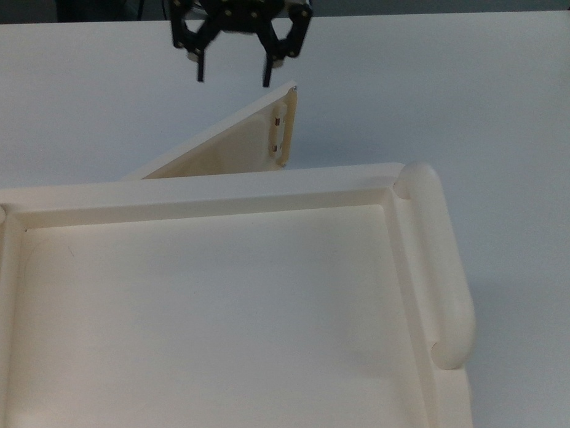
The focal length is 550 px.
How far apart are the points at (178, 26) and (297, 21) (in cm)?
12.0
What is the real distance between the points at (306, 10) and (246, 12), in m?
0.059
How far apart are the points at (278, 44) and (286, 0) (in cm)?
5.2
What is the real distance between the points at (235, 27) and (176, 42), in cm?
6.4
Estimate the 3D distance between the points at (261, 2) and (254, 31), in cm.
2.9
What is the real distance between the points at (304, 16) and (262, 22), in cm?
4.1
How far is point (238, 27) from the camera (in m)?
0.554
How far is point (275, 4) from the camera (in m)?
0.535
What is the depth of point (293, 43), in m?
0.569
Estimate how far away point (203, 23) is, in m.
0.561
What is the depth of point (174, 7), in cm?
53.4
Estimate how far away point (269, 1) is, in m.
0.532
